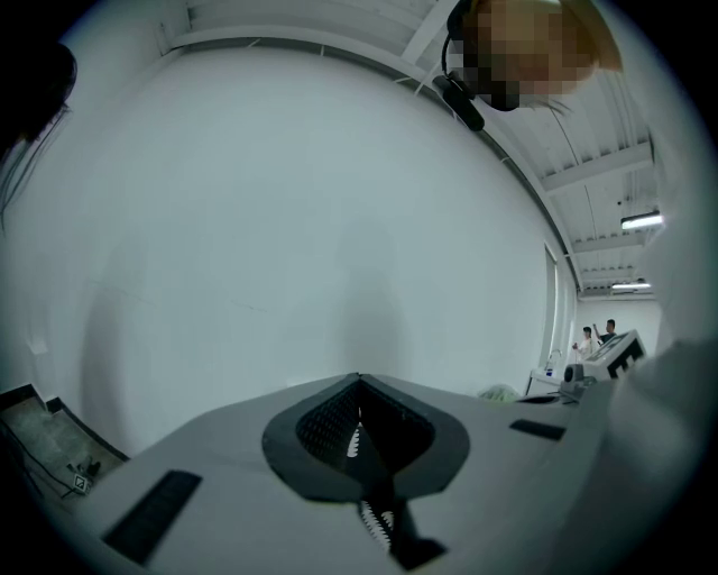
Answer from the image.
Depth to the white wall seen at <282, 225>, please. 504 millimetres
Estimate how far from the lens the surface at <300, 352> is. 497 millimetres
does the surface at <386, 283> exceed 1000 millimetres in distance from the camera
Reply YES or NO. NO
